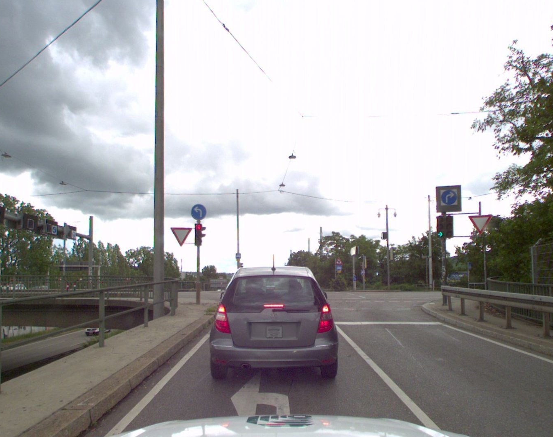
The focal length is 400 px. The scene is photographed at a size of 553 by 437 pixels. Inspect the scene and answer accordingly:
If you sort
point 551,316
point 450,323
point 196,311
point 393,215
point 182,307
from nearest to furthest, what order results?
1. point 551,316
2. point 450,323
3. point 196,311
4. point 182,307
5. point 393,215

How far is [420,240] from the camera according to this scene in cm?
5043

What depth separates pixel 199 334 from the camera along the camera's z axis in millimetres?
8773

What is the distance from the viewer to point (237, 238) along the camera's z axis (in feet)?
153

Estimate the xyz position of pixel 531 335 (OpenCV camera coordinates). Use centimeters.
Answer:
(518, 234, 786)

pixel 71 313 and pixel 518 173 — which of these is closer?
pixel 71 313

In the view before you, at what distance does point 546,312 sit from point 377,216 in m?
22.1

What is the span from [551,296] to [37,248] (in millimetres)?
88084

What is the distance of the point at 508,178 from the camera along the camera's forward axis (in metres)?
19.8

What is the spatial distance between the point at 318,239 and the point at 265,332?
237 ft

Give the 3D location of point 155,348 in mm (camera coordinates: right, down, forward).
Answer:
(-2040, 2158, 6470)

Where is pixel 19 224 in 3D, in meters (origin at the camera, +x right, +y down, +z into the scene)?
(-19.22, 0.49, 29.75)

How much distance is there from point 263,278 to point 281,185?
2824 cm

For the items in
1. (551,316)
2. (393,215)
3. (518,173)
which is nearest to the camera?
(551,316)

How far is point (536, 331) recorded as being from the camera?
8405mm

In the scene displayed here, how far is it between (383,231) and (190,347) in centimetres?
2386

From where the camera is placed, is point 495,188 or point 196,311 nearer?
point 196,311

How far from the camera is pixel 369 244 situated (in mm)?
57256

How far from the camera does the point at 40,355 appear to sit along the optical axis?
39586 millimetres

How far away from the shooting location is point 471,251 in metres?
46.1

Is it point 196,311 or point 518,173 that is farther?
point 518,173

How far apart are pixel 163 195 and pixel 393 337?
302 inches

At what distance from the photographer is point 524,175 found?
19.8 metres
